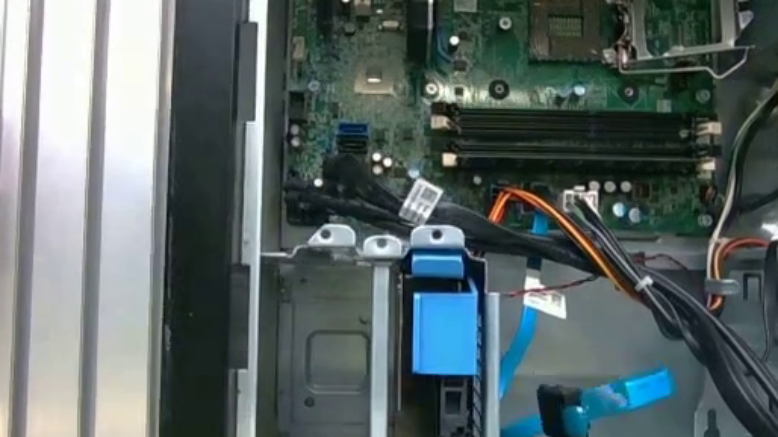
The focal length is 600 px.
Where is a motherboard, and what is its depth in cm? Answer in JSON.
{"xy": [465, 56], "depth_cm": 34.4}
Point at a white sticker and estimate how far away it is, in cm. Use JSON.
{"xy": [550, 301], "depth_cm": 29.1}
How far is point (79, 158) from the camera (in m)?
0.356
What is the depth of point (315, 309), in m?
0.348
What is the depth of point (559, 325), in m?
0.355
